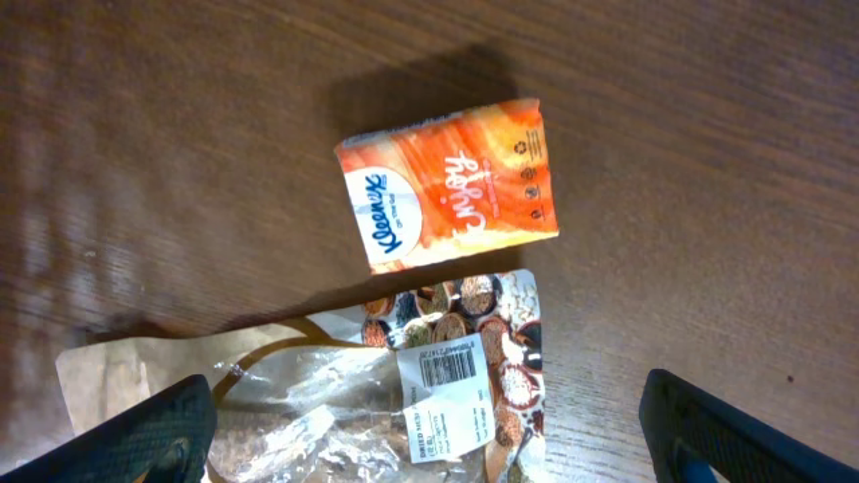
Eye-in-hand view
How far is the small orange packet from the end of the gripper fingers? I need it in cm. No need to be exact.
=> 8 cm
